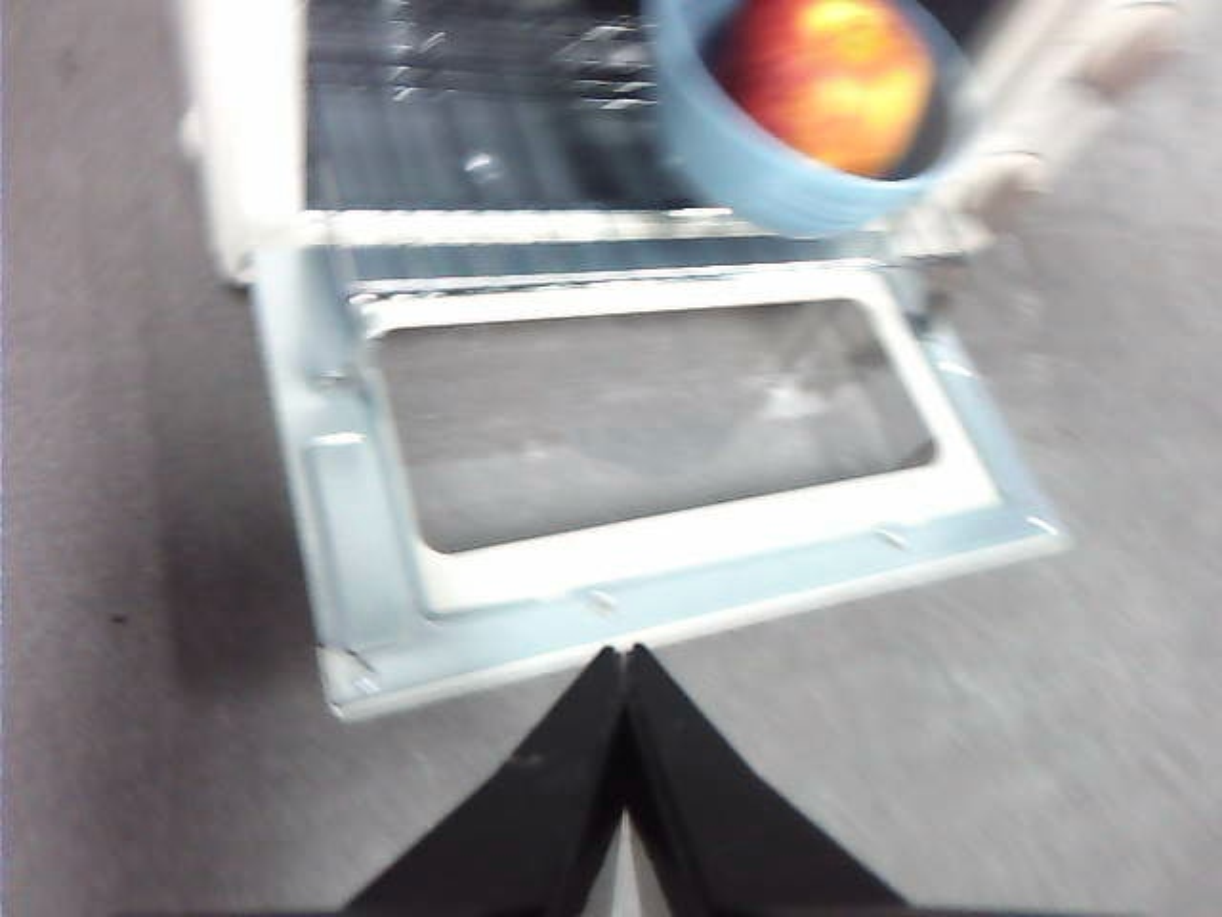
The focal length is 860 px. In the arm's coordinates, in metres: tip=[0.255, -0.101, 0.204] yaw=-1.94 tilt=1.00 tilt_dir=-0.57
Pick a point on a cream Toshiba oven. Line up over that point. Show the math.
Cream Toshiba oven: pixel (592, 411)
Where the gripper would land: (460, 885)
Gap right in the picture ≈ 0.036 m
Gap up in the picture ≈ 0.182 m
Picture right, in the arm's axes = (cos(yaw), sin(yaw)) = (cos(-1.94), sin(-1.94)) = (-0.361, -0.933)
Picture up, in the arm's axes = (-sin(yaw), cos(yaw)) = (0.933, -0.361)
Move = gap right × picture right + gap up × picture up = 0.036 × (-0.361, -0.933) + 0.182 × (0.933, -0.361) = (0.157, -0.099) m
Target = tip + move = (0.255, -0.101) + (0.157, -0.099) = (0.412, -0.200) m
Length of the move = √(0.157² + (-0.099)²) = 0.186 m
Lined up before the move (within 0.02 m)? 0.186 ≥ 0.02, so no
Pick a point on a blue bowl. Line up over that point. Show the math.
Blue bowl: pixel (736, 167)
Where the gripper would land: (460, 885)
Gap right in the picture ≈ 0.058 m
Gap up in the picture ≈ 0.212 m
Picture right, in the arm's axes = (cos(yaw), sin(yaw)) = (cos(-1.94), sin(-1.94)) = (-0.361, -0.933)
Picture up, in the arm's axes = (-sin(yaw), cos(yaw)) = (0.933, -0.361)
Move = gap right × picture right + gap up × picture up = 0.058 × (-0.361, -0.933) + 0.212 × (0.933, -0.361) = (0.177, -0.131) m
Target = tip + move = (0.255, -0.101) + (0.177, -0.131) = (0.432, -0.232) m
Length of the move = √(0.177² + (-0.131)²) = 0.220 m
Lined up before the move (within 0.02 m)? 0.220 ≥ 0.02, so no
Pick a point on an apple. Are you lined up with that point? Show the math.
Apple: pixel (833, 75)
Where the gripper would land: (460, 885)
Gap right in the picture ≈ 0.085 m
Gap up in the picture ≈ 0.235 m
Picture right, in the arm's axes = (cos(yaw), sin(yaw)) = (cos(-1.94), sin(-1.94)) = (-0.361, -0.933)
Picture up, in the arm's axes = (-sin(yaw), cos(yaw)) = (0.933, -0.361)
Move = gap right × picture right + gap up × picture up = 0.085 × (-0.361, -0.933) + 0.235 × (0.933, -0.361) = (0.189, -0.164) m
Target = tip + move = (0.255, -0.101) + (0.189, -0.164) = (0.444, -0.265) m
Length of the move = √(0.189² + (-0.164)²) = 0.250 m
Lined up (within 0.02 m)? 0.250 ≥ 0.02, so no
